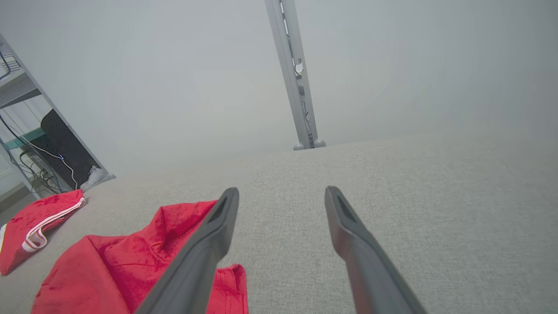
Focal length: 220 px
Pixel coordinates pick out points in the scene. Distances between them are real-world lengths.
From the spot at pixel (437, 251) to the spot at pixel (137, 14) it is 34.6 inches.
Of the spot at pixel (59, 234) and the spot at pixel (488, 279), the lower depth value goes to the spot at pixel (488, 279).
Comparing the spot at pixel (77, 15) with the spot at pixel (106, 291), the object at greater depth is the spot at pixel (77, 15).
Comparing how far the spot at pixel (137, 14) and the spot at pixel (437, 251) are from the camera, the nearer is the spot at pixel (437, 251).
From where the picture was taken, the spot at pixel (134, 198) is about 18.0 inches away.
